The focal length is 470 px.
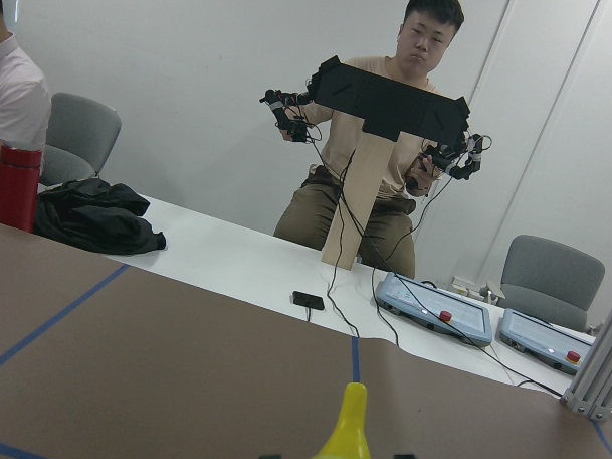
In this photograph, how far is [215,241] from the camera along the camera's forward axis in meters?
1.294

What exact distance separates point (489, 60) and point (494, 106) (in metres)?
0.235

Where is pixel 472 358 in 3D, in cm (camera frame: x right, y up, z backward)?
(38.8, -30.1, -108.6)

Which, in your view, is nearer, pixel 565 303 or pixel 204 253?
pixel 204 253

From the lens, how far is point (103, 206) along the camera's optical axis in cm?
107.0

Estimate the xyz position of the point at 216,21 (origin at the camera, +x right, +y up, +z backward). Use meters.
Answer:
(-0.473, 1.097, -2.460)

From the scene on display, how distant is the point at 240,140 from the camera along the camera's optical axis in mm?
2625

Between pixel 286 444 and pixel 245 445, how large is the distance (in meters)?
0.047

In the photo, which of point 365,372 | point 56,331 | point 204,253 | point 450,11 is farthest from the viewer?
point 450,11

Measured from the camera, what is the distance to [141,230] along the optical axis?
1.057 m

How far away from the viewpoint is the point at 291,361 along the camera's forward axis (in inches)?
26.12

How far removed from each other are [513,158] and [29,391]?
8.463ft

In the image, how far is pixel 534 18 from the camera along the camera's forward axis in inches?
92.92

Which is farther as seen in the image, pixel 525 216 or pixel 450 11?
pixel 525 216

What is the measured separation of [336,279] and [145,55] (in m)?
1.907

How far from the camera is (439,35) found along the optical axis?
5.173 ft

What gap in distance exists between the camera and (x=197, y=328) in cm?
67.3

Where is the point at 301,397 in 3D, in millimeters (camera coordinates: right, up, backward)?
(-5, -213, -595)

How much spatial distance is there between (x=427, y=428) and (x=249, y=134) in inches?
86.77

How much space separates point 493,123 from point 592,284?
3.130ft

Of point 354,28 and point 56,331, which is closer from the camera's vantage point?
point 56,331

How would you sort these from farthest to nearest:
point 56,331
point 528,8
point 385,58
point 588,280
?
point 528,8 → point 588,280 → point 385,58 → point 56,331

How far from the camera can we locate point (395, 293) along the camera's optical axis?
4.079ft
